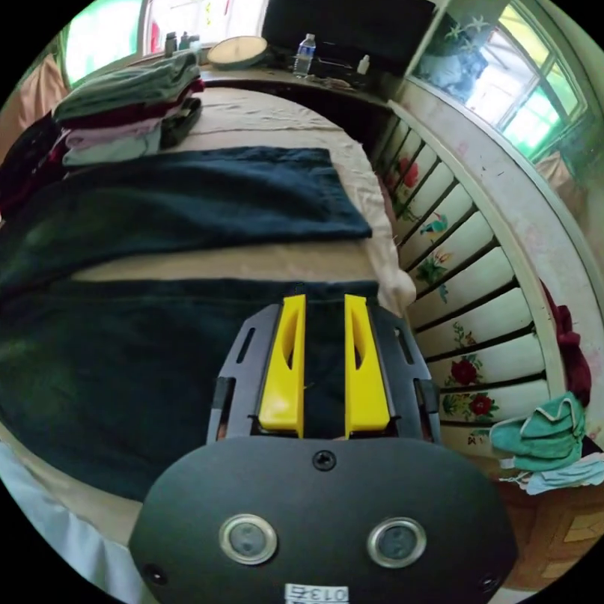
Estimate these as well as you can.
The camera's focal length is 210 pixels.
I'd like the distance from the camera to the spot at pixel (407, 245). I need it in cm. 83.8
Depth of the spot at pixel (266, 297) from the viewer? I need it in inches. 10.1
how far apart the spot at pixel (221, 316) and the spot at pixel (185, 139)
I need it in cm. 47.5
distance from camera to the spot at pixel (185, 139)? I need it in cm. 37.9
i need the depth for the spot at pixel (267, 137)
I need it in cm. 42.5
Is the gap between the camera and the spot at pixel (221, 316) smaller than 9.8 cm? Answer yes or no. no
